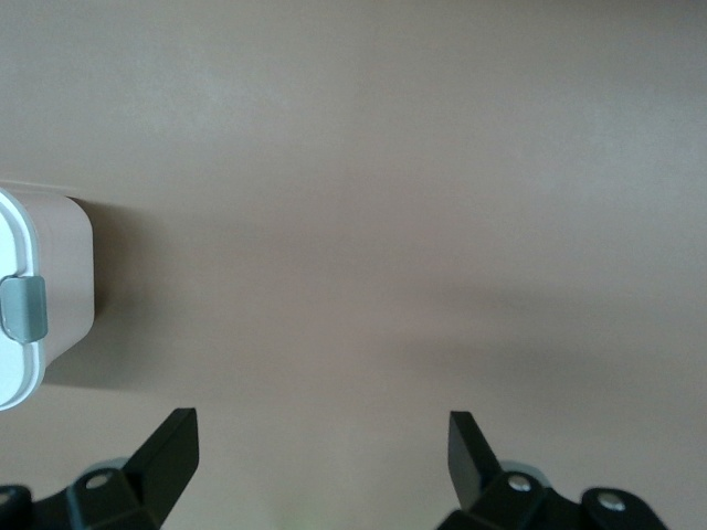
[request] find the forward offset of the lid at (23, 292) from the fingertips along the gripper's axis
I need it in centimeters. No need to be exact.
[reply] The lid at (23, 292): 25 cm.
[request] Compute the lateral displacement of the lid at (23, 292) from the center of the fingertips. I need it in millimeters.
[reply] 306 mm to the left to line up with the lid at (23, 292).
